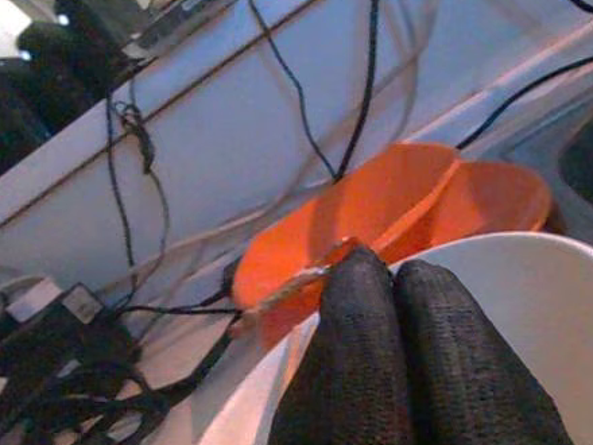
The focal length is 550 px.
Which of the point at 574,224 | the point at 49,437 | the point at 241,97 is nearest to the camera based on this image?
the point at 574,224

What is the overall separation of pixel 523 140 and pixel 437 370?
0.46 m

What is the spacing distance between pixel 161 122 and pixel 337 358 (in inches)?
20.71

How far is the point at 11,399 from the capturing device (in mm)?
538

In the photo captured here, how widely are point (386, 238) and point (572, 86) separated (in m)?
0.31

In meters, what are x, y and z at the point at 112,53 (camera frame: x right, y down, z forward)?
(-0.185, -0.171, 0.574)

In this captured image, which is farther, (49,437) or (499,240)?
(49,437)

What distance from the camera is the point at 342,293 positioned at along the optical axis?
7.9cm

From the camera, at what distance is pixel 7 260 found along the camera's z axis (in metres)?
0.63

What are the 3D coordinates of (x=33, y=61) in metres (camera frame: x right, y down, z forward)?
(-0.280, -0.172, 0.614)

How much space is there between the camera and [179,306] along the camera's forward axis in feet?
2.00

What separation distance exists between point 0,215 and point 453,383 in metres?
0.64

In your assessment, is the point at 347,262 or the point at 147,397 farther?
the point at 147,397

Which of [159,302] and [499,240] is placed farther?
[159,302]

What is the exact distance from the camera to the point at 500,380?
0.196 feet

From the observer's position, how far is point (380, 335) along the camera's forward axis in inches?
2.68

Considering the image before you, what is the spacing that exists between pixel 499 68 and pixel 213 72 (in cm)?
28.2

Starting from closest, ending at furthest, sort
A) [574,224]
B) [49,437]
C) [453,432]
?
[453,432], [574,224], [49,437]

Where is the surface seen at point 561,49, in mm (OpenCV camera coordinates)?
(261, -171, 518)

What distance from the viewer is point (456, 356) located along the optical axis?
63 millimetres

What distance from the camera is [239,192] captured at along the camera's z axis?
1.904ft

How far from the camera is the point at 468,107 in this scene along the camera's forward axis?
54.3 centimetres

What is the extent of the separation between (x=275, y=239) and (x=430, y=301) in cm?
40.3
